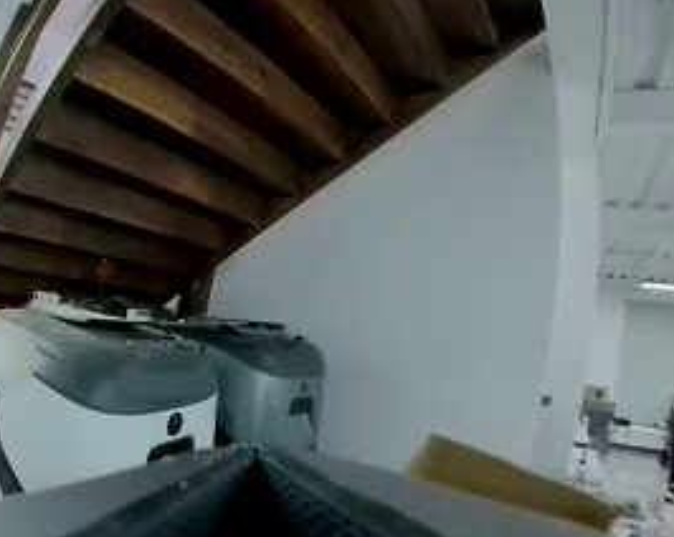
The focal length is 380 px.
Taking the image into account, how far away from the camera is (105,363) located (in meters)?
0.644

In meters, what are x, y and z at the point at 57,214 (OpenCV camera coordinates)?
(-1.236, -0.246, 1.407)

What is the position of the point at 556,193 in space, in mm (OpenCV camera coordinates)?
(862, -283, 1435)

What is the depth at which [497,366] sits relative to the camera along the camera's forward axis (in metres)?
1.438

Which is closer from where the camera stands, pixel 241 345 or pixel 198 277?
pixel 241 345

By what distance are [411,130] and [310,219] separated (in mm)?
631

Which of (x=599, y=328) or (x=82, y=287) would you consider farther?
(x=599, y=328)

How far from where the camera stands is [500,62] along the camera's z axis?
1534 millimetres

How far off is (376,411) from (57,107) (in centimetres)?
169.4

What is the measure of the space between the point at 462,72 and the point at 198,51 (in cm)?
112.3

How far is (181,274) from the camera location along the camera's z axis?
84.56 inches

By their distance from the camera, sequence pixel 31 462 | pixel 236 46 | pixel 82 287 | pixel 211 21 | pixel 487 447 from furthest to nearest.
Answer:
pixel 82 287 → pixel 487 447 → pixel 236 46 → pixel 211 21 → pixel 31 462

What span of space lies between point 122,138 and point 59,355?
96.5 centimetres

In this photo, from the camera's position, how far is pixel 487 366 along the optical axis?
1.450 meters

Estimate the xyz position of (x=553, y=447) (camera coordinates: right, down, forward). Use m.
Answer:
(1.024, 0.811, 1.632)

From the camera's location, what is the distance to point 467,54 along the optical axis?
154.5 centimetres

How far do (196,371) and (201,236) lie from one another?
3.983 ft

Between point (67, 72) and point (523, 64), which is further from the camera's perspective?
point (523, 64)

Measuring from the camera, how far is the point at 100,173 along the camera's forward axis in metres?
1.360

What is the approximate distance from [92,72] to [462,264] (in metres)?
1.483

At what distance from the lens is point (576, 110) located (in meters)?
1.708

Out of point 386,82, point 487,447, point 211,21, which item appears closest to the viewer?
point 211,21

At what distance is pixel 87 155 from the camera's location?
3.729 ft
